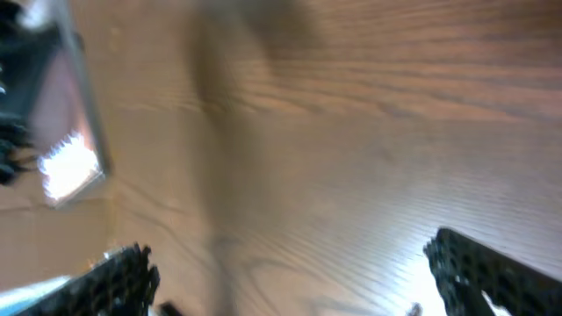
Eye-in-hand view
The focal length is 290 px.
Camera distance of the spot at (238, 238)? In centimetres, please.
Close to 40.8 centimetres.
Camera distance of the spot at (480, 76)? In centimetres, please.
Close to 20.2 centimetres.
Camera distance of the spot at (371, 196)? In centimetres, please.
Close to 26.4 centimetres.
Camera distance of the spot at (522, 65)? In centimetres, please.
Close to 18.6 centimetres.
